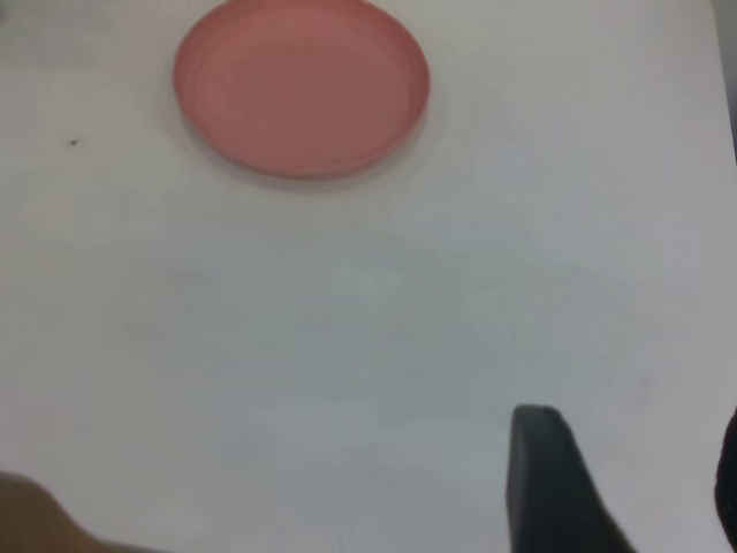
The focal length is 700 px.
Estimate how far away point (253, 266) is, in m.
0.495
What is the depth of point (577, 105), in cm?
60.0
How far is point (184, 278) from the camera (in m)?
0.486
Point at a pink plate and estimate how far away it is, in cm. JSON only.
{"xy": [308, 89], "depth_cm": 57.7}
